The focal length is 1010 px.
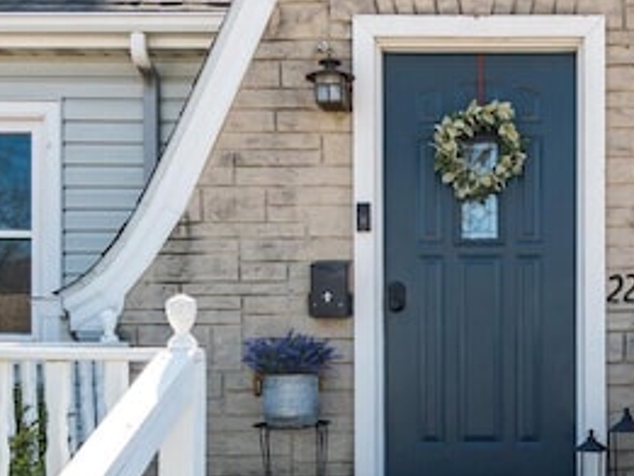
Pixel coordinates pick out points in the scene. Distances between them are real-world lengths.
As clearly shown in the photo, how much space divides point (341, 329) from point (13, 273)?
2351mm

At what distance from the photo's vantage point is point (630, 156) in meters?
4.86

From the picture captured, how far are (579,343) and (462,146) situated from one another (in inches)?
44.5

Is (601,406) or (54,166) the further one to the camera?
(54,166)

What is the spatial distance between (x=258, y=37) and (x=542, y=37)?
140 centimetres

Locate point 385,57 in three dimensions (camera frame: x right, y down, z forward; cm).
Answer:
(35, -91, 518)

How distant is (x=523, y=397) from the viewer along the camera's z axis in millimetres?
4964

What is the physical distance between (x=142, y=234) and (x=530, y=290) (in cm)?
195

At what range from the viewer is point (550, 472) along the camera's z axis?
16.1 ft

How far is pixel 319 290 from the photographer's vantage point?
5030 mm

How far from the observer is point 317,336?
16.6 ft

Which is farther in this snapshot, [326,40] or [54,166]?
[54,166]

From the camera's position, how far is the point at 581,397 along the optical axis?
4.84m

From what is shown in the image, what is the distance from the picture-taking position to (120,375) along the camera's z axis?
3.37 m

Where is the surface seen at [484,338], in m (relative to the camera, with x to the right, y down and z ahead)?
(0.84, 0.50, 4.99)

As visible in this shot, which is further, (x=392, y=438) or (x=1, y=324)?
(x=1, y=324)

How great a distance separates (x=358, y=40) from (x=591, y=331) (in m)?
1.84

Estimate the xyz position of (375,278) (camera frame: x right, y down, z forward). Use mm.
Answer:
(294, 201, 5040)

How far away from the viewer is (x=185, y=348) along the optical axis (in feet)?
10.4

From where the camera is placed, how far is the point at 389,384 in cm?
505

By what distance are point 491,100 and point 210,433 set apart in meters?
2.18
